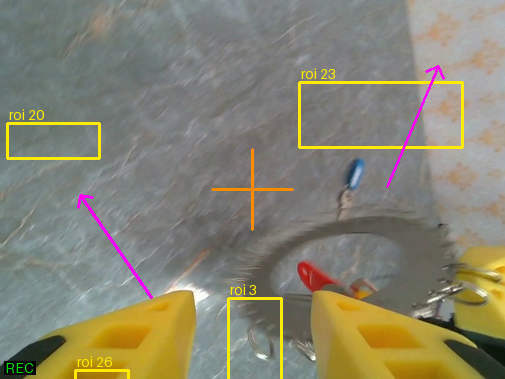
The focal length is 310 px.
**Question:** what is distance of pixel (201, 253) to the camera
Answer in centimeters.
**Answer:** 23.5

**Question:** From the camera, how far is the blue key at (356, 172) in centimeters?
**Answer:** 38.8

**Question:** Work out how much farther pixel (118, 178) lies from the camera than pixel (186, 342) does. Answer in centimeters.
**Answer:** 11.0

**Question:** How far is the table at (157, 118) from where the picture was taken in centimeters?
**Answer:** 21.4

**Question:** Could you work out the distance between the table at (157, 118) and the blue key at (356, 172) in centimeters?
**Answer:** 26.5

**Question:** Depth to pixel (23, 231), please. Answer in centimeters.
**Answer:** 16.0

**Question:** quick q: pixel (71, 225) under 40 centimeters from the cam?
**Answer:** Yep

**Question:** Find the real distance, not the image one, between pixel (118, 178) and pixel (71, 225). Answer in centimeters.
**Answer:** 3.8

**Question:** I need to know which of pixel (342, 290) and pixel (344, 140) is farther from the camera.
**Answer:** pixel (344, 140)

